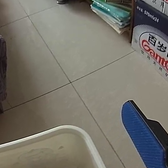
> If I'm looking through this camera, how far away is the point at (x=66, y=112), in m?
0.60m
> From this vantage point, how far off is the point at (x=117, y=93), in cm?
63cm
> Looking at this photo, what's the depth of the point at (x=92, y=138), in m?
0.54m
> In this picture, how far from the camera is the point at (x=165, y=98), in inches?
24in
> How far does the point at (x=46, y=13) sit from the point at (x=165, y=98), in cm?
80cm
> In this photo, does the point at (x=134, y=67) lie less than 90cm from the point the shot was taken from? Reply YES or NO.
YES
